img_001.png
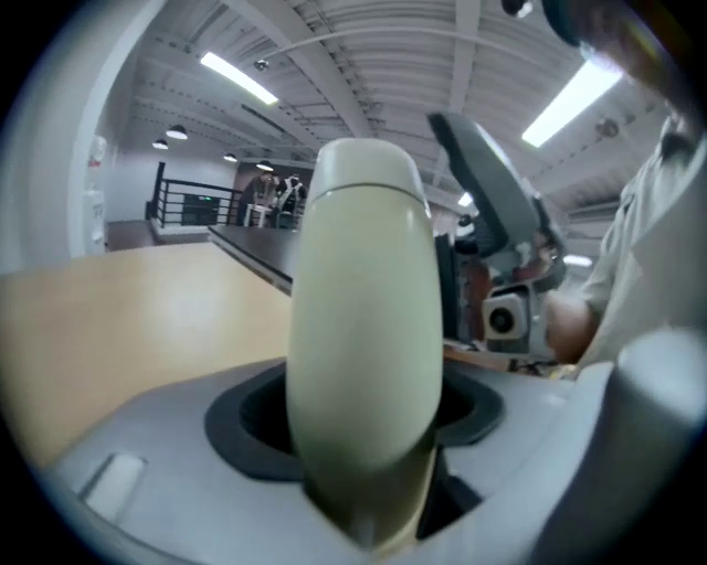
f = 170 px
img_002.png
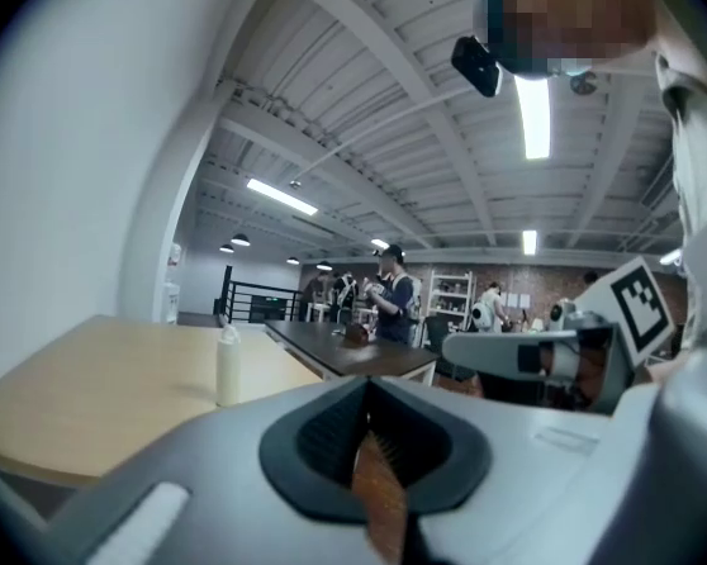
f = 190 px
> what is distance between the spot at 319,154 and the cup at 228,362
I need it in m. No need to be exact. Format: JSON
{"estimate_m": 2.63}
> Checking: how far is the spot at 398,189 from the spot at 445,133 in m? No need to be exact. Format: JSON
{"estimate_m": 1.63}
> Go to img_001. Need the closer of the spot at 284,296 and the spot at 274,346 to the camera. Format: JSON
{"estimate": "spot at 274,346"}
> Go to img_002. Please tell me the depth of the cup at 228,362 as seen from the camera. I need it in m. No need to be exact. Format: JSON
{"estimate_m": 0.40}
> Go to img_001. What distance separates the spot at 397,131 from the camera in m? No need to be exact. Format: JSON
{"estimate_m": 2.49}
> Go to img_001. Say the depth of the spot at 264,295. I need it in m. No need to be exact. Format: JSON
{"estimate_m": 0.47}
